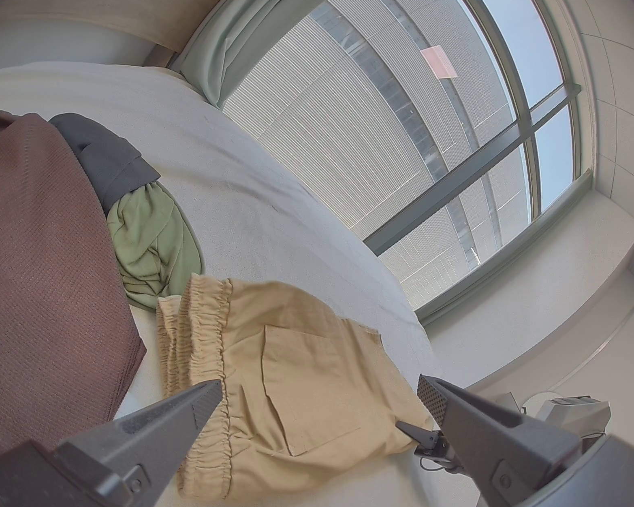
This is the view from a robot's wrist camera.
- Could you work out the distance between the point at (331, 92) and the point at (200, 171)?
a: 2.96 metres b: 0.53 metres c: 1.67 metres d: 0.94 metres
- d
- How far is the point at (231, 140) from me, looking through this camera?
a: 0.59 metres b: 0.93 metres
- a
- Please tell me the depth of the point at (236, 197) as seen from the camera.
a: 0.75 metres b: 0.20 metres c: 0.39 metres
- c
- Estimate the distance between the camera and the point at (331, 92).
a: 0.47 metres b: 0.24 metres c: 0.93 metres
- c
